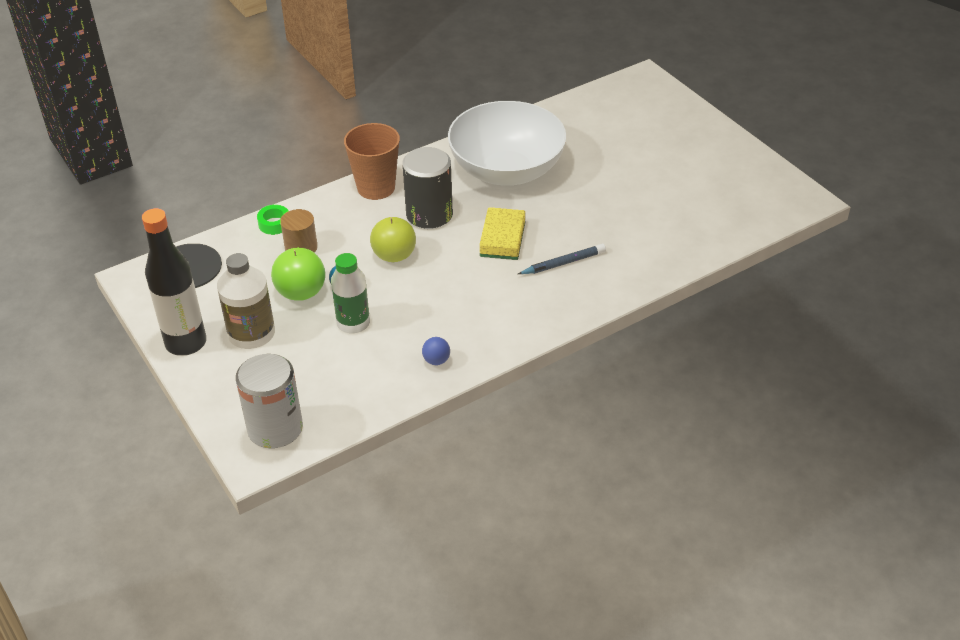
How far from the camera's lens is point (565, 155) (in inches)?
81.57

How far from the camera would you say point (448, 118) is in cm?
334.6

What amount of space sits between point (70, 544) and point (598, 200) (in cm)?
121.5

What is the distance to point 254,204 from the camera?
10.154 ft

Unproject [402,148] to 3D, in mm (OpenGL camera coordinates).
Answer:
(-203, 450, -3253)

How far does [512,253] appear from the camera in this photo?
1877 millimetres

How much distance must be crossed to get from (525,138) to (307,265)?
0.495 meters

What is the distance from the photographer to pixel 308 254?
5.898 feet

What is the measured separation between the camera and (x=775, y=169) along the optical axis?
2.037 metres

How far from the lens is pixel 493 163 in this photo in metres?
2.052

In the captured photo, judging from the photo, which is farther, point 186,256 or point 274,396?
point 186,256

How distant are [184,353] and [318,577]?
0.716 m

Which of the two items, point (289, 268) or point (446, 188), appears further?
point (446, 188)

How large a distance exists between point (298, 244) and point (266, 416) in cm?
38.1

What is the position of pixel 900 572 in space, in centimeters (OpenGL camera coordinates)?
(78.0, -46.8, -229.9)

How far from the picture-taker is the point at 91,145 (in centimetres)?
310.6

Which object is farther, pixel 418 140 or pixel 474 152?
pixel 418 140
